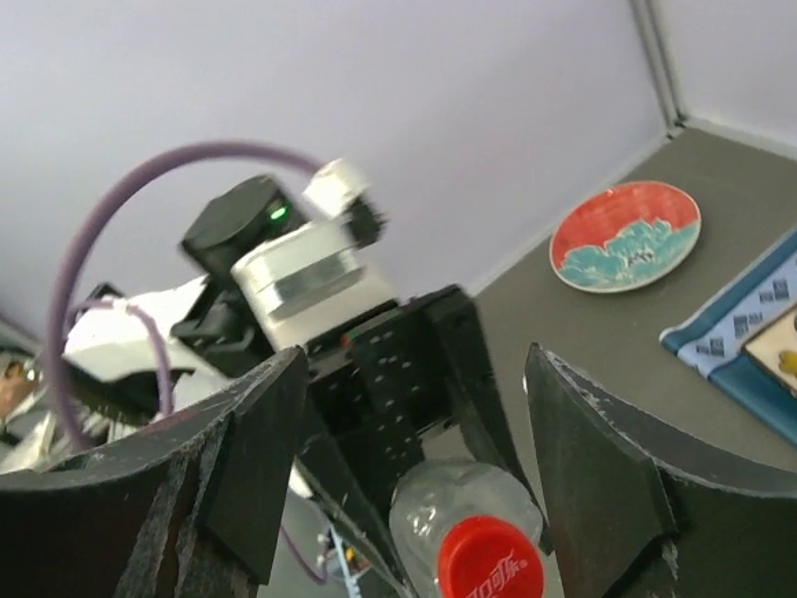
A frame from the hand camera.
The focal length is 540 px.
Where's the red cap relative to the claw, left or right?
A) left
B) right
B
